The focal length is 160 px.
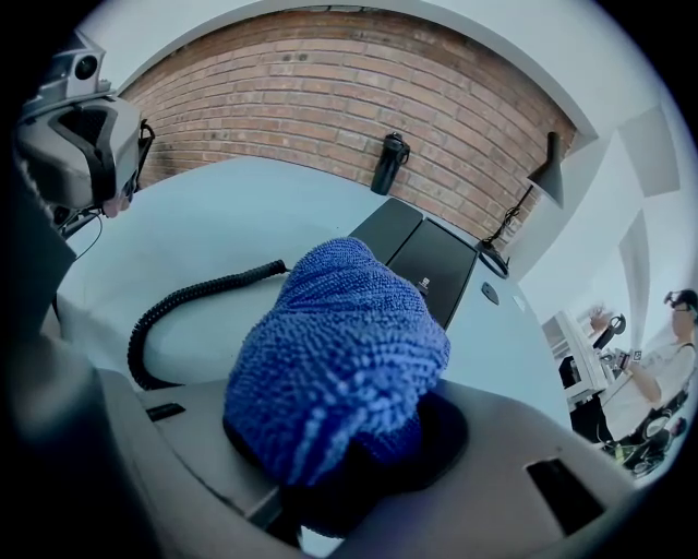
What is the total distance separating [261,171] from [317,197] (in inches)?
10.07

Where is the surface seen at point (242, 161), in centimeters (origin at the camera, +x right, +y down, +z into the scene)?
(-42.5, -46.4, 50.5)

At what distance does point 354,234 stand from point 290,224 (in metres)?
0.163

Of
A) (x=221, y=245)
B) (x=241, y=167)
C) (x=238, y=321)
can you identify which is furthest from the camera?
(x=241, y=167)

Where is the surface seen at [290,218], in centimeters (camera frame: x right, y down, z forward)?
(-10.7, -10.7, 28.0)

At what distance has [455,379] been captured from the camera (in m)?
0.153

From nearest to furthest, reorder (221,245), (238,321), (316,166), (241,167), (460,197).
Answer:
(238,321) < (221,245) < (241,167) < (460,197) < (316,166)

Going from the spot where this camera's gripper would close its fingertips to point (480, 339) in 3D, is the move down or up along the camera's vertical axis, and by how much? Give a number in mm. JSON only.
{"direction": "down", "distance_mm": 41}

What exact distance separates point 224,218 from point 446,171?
680 mm

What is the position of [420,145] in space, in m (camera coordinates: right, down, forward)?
(0.246, -0.458, 0.454)

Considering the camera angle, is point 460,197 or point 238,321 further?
point 460,197

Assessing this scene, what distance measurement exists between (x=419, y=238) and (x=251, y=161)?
0.729 m

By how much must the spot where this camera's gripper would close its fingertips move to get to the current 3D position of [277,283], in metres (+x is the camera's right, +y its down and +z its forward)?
(-0.074, -0.047, 0.070)

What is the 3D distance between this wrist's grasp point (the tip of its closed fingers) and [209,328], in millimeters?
125

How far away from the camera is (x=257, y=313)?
0.149m

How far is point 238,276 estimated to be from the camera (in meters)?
0.154

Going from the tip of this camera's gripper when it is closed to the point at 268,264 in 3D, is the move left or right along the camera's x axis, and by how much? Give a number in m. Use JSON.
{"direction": "left", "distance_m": 0.082}

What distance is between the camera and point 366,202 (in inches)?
17.67

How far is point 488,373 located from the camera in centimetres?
16.5

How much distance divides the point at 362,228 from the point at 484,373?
24.4 cm

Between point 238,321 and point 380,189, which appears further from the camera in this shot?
point 380,189

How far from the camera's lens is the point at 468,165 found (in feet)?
1.457

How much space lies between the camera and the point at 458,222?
1.918ft

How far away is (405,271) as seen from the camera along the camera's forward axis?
141 millimetres

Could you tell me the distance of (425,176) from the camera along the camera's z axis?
516 millimetres

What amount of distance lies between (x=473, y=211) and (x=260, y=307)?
2.493ft

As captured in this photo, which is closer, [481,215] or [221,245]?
[221,245]
